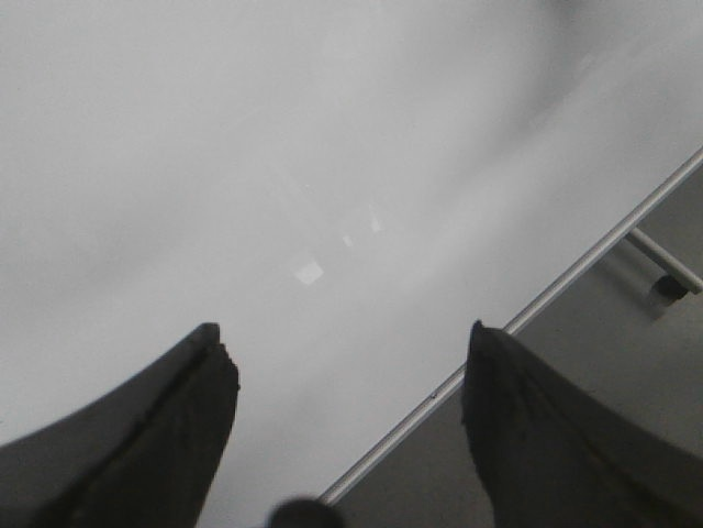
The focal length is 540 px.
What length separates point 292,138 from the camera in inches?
11.58

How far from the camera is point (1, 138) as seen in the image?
224 mm

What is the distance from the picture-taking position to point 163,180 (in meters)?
0.265

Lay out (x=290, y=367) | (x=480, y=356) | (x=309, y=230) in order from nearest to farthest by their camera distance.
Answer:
(x=480, y=356) < (x=309, y=230) < (x=290, y=367)

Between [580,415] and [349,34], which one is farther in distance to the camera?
[349,34]

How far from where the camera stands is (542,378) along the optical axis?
0.090 m

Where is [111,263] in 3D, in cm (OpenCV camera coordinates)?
(-11.8, 1.2, 26.6)

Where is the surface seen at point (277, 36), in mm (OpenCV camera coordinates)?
(-37, -101, 270)

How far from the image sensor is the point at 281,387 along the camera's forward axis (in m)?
0.349

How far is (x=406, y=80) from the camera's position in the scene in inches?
12.58

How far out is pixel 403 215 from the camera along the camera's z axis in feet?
1.164

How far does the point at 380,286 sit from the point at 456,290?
76 millimetres

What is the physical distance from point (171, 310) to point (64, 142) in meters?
0.102

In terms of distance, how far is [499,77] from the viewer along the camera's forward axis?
1.164 feet

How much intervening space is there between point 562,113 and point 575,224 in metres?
0.108

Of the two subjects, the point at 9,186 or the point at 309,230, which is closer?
the point at 9,186

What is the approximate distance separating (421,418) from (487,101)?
25.0 cm

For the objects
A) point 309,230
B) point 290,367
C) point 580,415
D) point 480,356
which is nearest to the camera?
point 580,415

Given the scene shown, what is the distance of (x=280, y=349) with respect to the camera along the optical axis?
0.338 m

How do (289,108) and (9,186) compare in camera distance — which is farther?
(289,108)

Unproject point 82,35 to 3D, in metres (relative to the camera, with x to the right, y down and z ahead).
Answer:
(-0.112, -0.085, 0.226)

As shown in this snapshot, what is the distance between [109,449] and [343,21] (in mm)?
261

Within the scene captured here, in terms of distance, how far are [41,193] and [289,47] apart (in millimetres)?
135
